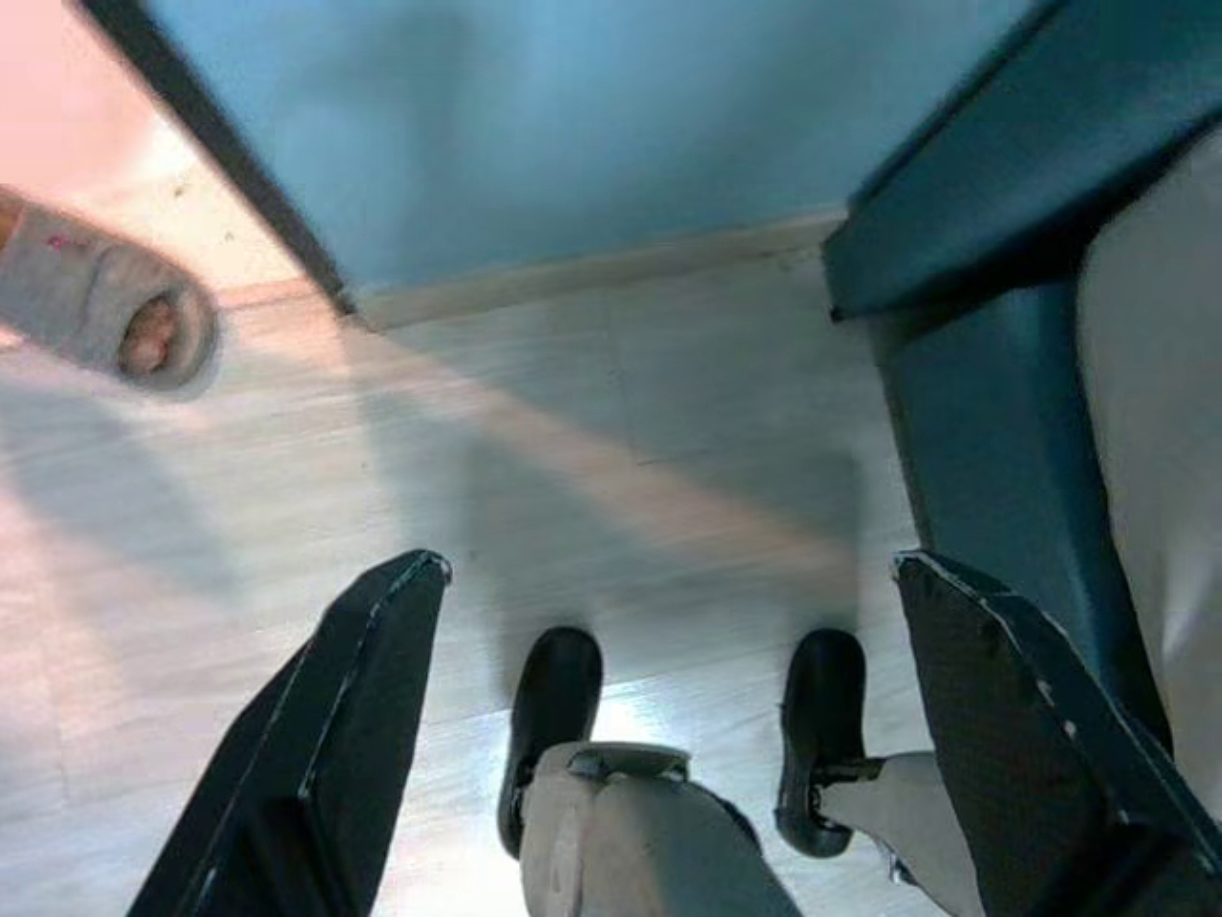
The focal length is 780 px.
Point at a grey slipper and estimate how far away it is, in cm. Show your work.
Location: (105, 304)
Endpoints: (70, 362), (123, 233)
Size in the image = √((123 - 70)² + (362 - 233)²) = 139 px
Physical size ≈ 11.4 cm
Depth = focal length × physical size / size in the image = 780 × 11.4 / 139 = 64.0 cm
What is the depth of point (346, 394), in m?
0.66
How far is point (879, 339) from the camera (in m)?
0.74
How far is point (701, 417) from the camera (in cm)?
70.7
